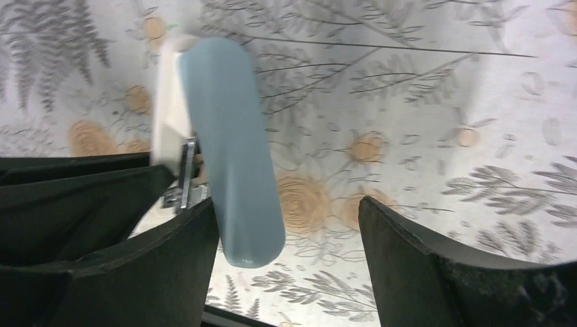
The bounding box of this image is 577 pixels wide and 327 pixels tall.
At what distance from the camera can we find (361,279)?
0.19 m

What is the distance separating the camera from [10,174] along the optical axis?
12.0cm

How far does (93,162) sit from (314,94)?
11.4cm

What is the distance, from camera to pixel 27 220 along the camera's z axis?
0.12 meters

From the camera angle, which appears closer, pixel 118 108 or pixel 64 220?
pixel 64 220

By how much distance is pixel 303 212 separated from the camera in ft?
0.59

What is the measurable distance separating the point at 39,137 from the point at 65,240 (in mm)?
127

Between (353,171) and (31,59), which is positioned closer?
(353,171)

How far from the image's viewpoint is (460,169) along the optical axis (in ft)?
0.49

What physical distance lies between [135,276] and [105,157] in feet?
0.33

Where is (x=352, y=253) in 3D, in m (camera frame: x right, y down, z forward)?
(0.038, 0.054, 0.183)

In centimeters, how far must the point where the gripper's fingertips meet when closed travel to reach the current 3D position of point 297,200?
2.9

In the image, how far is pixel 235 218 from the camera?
0.13m

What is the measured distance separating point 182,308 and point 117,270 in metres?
0.04

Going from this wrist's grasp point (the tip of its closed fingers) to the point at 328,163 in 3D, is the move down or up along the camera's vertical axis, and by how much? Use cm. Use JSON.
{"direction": "up", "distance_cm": 2.0}

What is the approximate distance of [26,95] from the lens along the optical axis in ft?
0.66

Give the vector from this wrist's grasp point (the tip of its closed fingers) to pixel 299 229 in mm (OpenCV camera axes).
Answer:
(6, 21, 36)

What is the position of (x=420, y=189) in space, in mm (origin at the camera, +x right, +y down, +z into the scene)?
(69, 12, 157)

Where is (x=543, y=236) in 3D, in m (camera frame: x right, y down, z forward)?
(0.131, 0.036, 0.151)

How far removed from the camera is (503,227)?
6.06 inches

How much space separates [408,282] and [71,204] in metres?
0.14

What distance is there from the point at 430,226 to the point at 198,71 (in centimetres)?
14.4

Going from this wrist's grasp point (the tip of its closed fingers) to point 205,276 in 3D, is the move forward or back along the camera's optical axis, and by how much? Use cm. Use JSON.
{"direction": "back", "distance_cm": 2.6}

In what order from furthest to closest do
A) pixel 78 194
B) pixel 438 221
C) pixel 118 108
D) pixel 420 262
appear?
pixel 118 108
pixel 438 221
pixel 78 194
pixel 420 262

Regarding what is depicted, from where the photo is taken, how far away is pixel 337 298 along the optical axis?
19.9 cm

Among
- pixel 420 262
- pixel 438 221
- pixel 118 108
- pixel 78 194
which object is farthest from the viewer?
pixel 118 108

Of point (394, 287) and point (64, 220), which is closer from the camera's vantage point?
point (394, 287)
